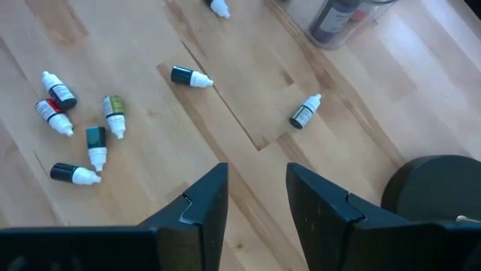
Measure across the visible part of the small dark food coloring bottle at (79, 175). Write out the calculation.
True span ≈ 5.0 cm
Opposite edges: (51, 170), (101, 180)
Apparent span = √((101 − 51)² + (180 − 170)²) = 51 px
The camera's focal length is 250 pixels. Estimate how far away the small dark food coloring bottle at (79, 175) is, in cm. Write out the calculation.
Distance from the camera = focal length × true span / apparent span = 250 × 5.0 / 51 = 24.5 cm
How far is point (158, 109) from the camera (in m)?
0.29
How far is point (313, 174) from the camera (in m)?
0.09
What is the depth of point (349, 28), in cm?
28.4
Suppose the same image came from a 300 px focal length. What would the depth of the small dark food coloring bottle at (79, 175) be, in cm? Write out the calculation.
Distance from the camera = focal length × true span / apparent span = 300 × 5.0 / 51 = 29.4 cm
